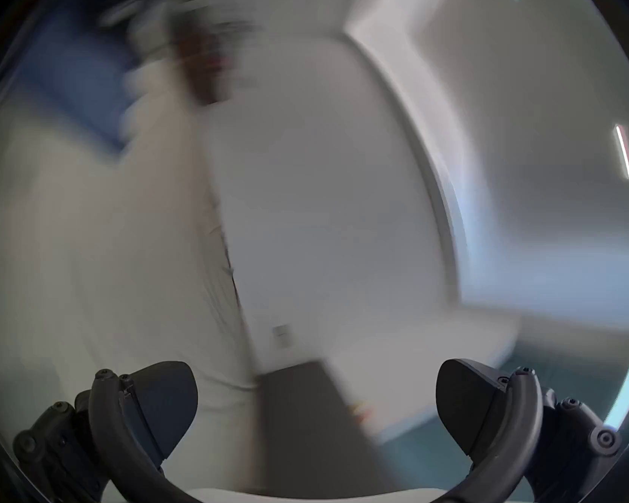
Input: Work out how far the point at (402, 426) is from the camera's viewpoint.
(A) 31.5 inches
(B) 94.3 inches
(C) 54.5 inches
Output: A
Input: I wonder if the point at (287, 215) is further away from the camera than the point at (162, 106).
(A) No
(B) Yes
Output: B
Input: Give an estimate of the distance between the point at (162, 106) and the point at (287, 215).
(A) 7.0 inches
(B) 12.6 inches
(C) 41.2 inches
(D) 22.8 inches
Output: D
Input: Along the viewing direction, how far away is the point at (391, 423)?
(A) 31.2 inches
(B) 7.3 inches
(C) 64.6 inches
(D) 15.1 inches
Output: A
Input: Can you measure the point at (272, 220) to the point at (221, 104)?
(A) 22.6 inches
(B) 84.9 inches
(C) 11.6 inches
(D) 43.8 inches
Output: A
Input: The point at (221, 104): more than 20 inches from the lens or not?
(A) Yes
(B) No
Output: A
